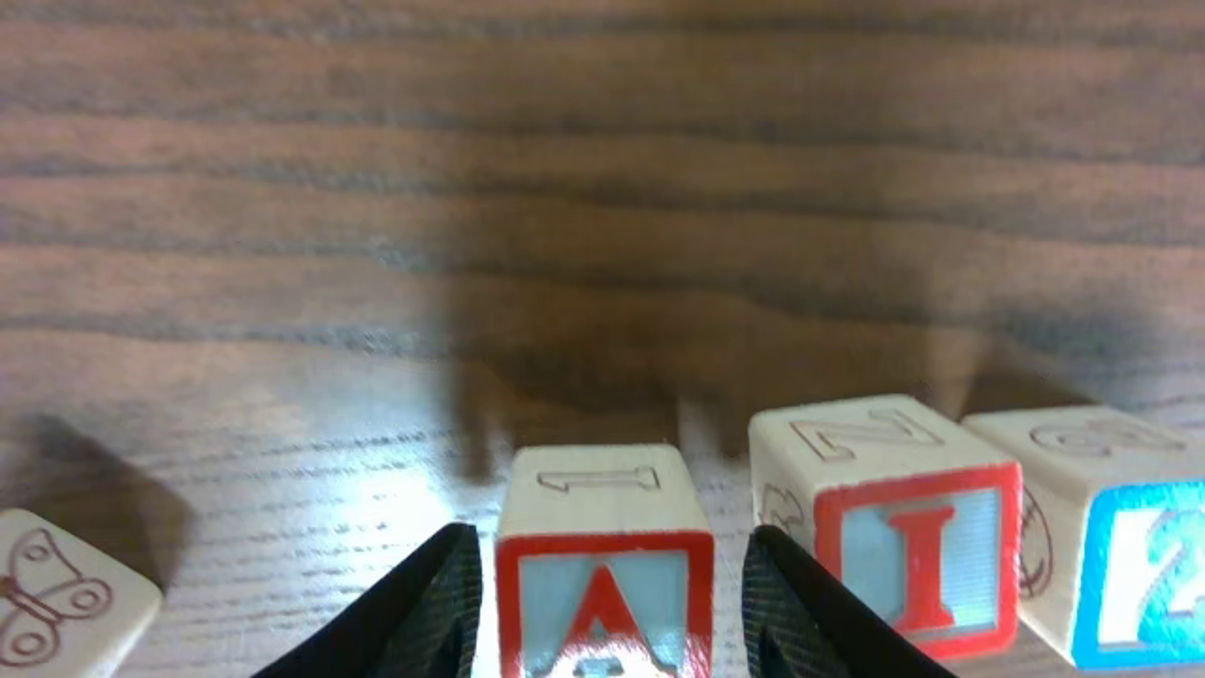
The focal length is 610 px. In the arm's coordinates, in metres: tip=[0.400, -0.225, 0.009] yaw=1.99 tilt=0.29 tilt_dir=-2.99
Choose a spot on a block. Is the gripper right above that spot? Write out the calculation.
Block: pixel (605, 533)
Going straight down, the gripper lands at: (601, 556)
Error right in the picture: about 0.000 m
Error up in the picture: about 0.010 m
Picture right, in the arm's axes = (cos(yaw), sin(yaw)) = (cos(1.99), sin(1.99)) = (-0.407, 0.913)
Picture up, in the arm's axes = (-sin(yaw), cos(yaw)) = (-0.913, -0.407)
Move = error right * picture right + error up * picture up = 0.000 * (-0.407, 0.913) + 0.010 * (-0.913, -0.407) = (-0.009, -0.004) m
Goal = tip + move = (0.400, -0.225) + (-0.009, -0.004) = (0.391, -0.229) m
Length of the move = sqrt((-0.009)^2 + (-0.004)^2) = 0.010 m
Lined up (within 0.02 m)? 0.010 < 0.02, so yes
